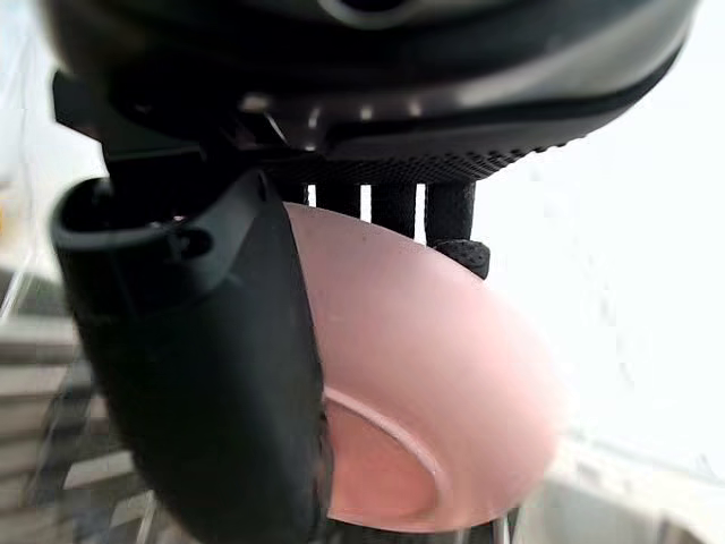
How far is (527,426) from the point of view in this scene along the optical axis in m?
0.096

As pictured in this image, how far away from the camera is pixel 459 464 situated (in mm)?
95

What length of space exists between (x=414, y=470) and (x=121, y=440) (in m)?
0.075

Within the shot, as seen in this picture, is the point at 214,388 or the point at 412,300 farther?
the point at 412,300

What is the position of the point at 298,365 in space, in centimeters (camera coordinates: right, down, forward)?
(-1.4, 1.7, 6.5)

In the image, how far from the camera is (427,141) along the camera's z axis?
6.0 centimetres

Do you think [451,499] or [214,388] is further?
[451,499]

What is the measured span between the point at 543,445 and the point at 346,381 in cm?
6.2

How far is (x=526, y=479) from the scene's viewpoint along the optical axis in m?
0.101

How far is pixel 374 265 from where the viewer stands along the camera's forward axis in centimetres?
8.2

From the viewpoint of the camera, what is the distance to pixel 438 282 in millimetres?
85

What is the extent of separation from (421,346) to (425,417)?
0.065 ft

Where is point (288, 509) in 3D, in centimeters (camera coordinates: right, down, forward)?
(-1.6, 4.6, 6.6)

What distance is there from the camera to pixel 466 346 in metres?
0.086

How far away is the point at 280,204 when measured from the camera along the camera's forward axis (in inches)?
2.53

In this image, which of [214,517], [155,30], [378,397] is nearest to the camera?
[155,30]

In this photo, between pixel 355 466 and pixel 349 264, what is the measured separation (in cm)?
6.5

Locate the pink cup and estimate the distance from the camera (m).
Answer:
(431,374), 0.085 m
